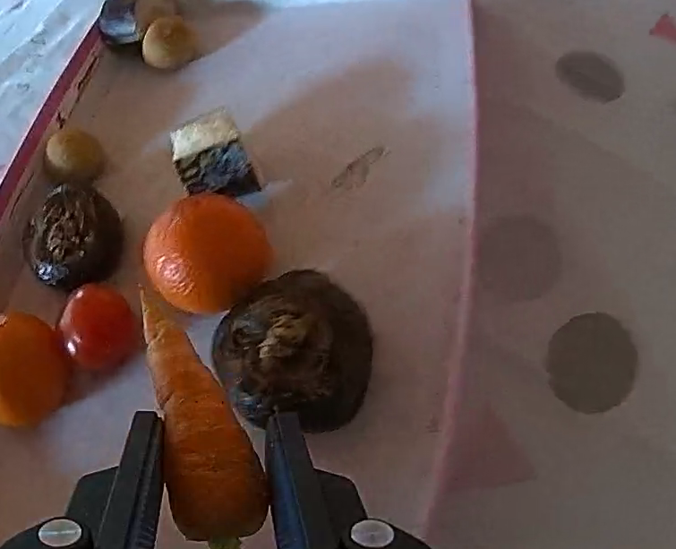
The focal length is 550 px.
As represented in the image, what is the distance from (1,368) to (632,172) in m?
0.23

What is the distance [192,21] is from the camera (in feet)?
0.87

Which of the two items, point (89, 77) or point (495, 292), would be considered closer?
point (495, 292)

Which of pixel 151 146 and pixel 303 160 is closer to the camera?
pixel 303 160

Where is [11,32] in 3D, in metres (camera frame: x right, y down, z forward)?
(-0.239, -0.190, 0.337)

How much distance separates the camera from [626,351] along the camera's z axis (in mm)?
155

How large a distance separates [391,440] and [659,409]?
0.09 m

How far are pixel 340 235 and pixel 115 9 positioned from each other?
0.562 ft

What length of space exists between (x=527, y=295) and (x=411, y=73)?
0.10 metres

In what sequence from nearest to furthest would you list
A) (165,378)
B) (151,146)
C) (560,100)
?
(165,378), (560,100), (151,146)

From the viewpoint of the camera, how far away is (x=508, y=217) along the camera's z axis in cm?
18.1

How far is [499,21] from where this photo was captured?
0.22m

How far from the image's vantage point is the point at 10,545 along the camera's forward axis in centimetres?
6.4

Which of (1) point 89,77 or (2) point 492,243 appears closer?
(2) point 492,243

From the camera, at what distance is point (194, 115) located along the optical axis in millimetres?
231

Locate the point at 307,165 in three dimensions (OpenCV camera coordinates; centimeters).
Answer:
(-1.1, -4.1, 20.5)

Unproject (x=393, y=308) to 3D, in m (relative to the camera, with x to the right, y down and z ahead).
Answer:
(0.017, 0.010, 0.172)

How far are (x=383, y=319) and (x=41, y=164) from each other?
0.17 meters

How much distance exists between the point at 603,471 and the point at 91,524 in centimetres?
13.5

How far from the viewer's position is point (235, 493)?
99 mm

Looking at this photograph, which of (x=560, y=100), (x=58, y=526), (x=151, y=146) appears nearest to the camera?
(x=58, y=526)

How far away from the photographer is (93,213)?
7.43 inches

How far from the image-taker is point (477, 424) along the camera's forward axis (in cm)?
15.4
